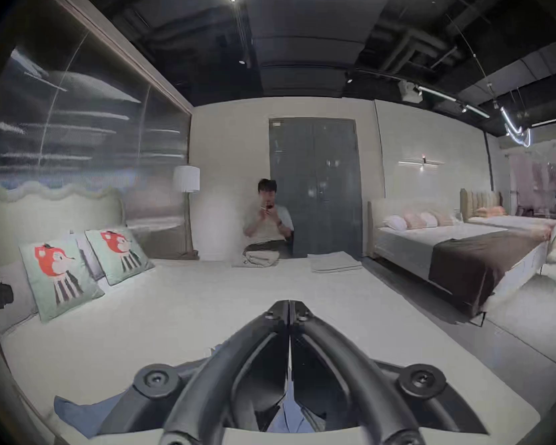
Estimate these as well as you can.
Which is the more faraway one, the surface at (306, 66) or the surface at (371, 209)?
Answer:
The surface at (371, 209).
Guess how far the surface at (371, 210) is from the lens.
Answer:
265 centimeters.
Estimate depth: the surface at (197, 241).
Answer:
296 centimeters.
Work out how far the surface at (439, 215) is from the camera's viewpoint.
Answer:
229 centimeters.
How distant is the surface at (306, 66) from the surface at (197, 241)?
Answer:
309 centimeters.
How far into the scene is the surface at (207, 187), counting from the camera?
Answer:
290 centimeters.
